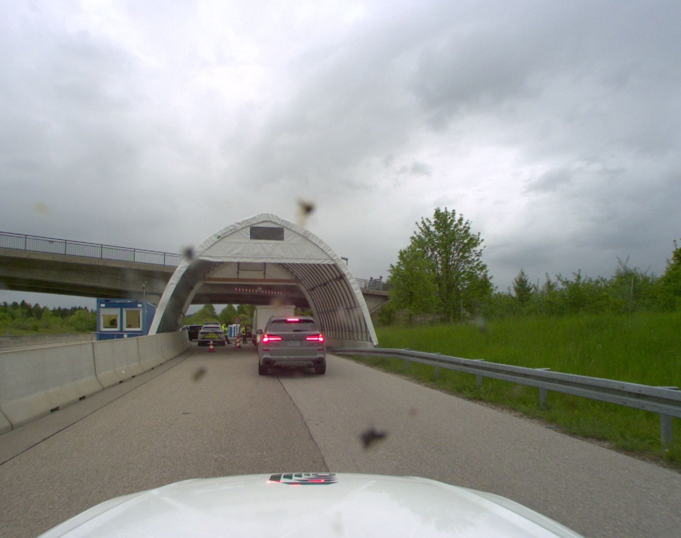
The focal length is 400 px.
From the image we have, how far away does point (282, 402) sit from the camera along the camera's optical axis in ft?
24.3

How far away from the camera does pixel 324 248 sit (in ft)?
65.5

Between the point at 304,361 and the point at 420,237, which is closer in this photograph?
the point at 304,361

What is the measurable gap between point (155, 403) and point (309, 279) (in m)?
20.5

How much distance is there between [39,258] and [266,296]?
25.1m

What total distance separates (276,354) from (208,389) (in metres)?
2.48

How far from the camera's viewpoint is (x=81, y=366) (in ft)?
26.5

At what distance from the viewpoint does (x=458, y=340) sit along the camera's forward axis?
14487mm

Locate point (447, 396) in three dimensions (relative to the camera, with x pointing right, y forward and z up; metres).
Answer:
(2.11, 8.18, -2.54)

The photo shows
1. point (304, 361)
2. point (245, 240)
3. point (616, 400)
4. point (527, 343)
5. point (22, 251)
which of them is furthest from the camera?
point (22, 251)

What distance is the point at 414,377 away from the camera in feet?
36.5

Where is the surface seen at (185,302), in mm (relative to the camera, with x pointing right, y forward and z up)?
(-10832, 27000, -2267)

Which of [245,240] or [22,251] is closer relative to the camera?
[245,240]

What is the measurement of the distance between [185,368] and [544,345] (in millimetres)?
10738

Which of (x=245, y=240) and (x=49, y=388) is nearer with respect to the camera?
(x=49, y=388)

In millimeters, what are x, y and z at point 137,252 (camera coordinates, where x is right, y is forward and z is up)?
(-16785, 31930, 1412)

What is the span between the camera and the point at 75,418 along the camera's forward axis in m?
5.94

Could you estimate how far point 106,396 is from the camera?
7.76 meters

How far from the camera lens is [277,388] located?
8.95 m

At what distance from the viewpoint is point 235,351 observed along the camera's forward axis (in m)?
21.6

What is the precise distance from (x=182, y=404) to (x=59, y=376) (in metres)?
2.50

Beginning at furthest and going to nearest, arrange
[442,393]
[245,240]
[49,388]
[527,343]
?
[245,240], [527,343], [442,393], [49,388]

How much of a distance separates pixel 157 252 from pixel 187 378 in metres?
25.4
